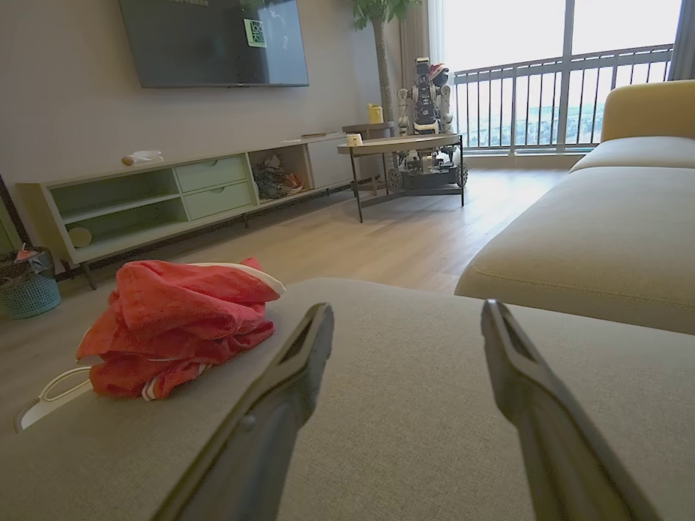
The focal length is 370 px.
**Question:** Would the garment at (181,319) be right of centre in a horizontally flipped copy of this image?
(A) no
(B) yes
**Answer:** B

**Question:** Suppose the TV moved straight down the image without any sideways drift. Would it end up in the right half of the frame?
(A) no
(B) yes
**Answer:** A

